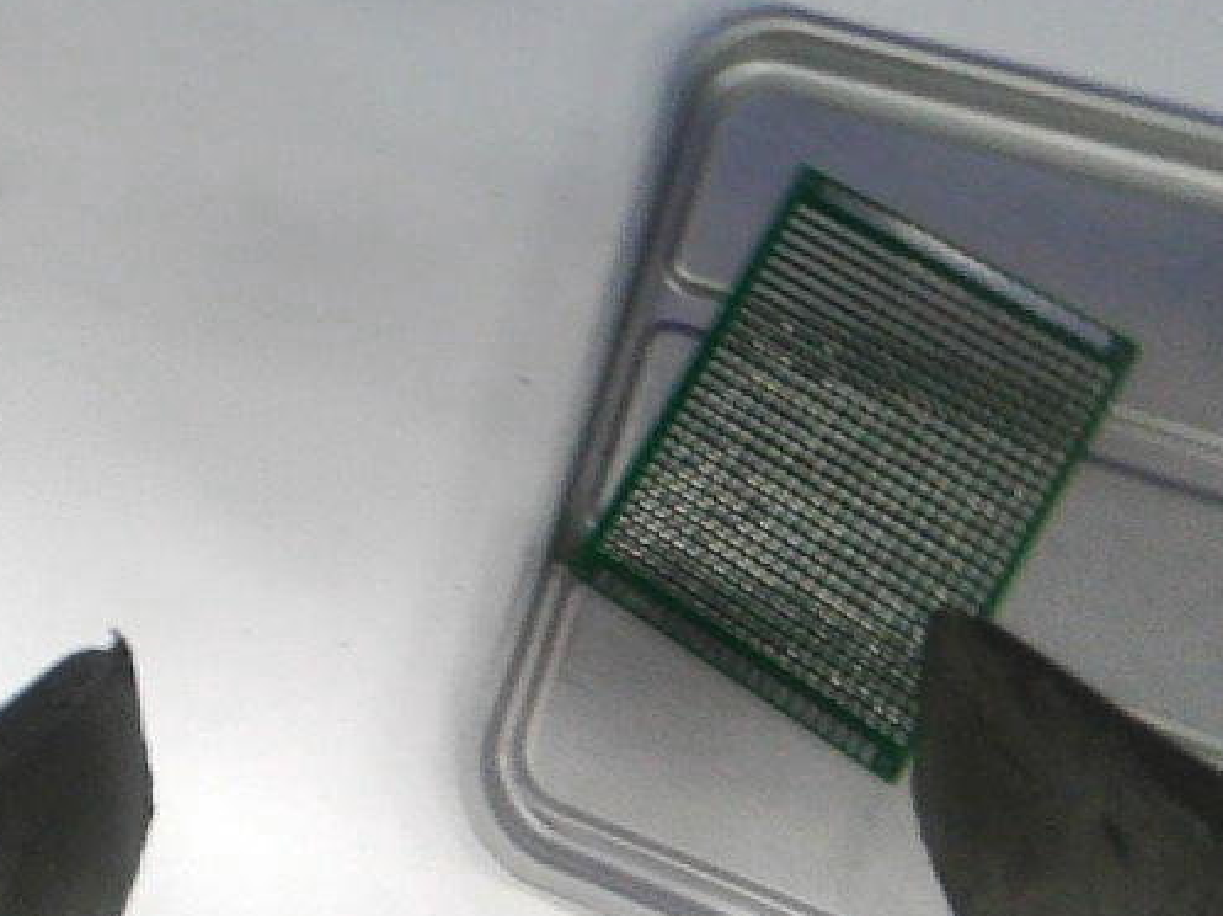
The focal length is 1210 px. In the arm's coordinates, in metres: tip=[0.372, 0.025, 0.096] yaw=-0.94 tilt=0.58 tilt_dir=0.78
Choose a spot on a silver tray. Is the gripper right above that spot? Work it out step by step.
Silver tray: pixel (653, 796)
Spot straight below the gripper: (589, 696)
Error right in the picture ≈ 0.010 m
Error up in the picture ≈ -0.016 m
Picture right, in the arm's axes = (cos(yaw), sin(yaw)) = (cos(-0.94), sin(-0.94)) = (0.590, -0.808)
Picture up, in the arm's axes = (-sin(yaw), cos(yaw)) = (0.808, 0.590)
Move = error right * picture right + error up * picture up = 0.010 * (0.590, -0.808) + (-0.016) * (0.808, 0.590) = (-0.007, -0.018) m
New position = tip + move = (0.372, 0.025) + (-0.007, -0.018) = (0.365, 0.007) m
Length of the move = sqrt((-0.007)^2 + (-0.018)^2) = 0.019 m
Lined up (within 0.02 m)? 0.019 < 0.02, so yes
